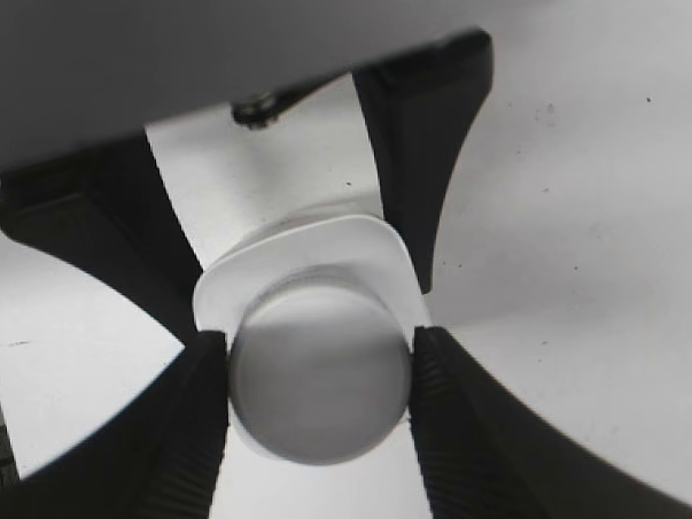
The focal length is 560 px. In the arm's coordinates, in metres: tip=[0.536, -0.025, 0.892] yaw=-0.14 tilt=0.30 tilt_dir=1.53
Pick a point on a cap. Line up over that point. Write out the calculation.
Cap: pixel (317, 390)
Going straight down, the gripper lands at: (322, 372)
Error right in the picture ≈ -0.001 m
Error up in the picture ≈ -0.003 m
Picture right, in the arm's axes = (cos(yaw), sin(yaw)) = (cos(-0.14), sin(-0.14)) = (0.990, -0.140)
Picture up, in the arm's axes = (-sin(yaw), cos(yaw)) = (0.140, 0.990)
Move = error right * picture right + error up * picture up = -0.001 * (0.990, -0.140) + (-0.003) * (0.140, 0.990) = (-0.001, -0.003) m
New position = tip + move = (0.536, -0.025) + (-0.001, -0.003) = (0.535, -0.028) m
Length of the move = sqrt((-0.001)^2 + (-0.003)^2) = 0.003 m
Lined up to begin with (within 0.02 m)? 0.003 < 0.02, so yes
